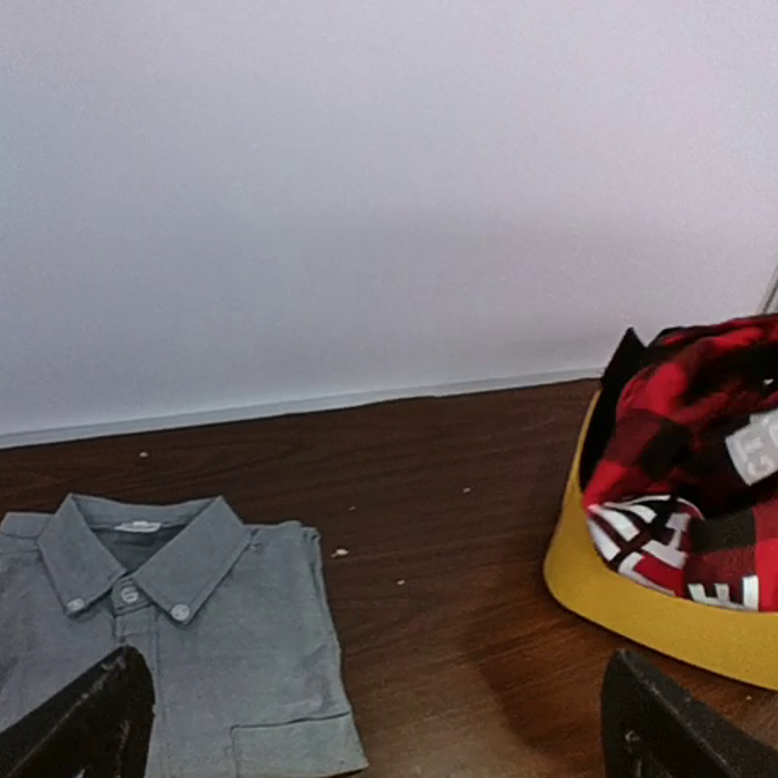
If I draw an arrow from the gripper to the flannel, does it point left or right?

right

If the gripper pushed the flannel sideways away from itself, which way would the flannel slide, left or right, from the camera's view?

right

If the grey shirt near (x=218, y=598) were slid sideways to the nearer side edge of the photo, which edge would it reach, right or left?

left

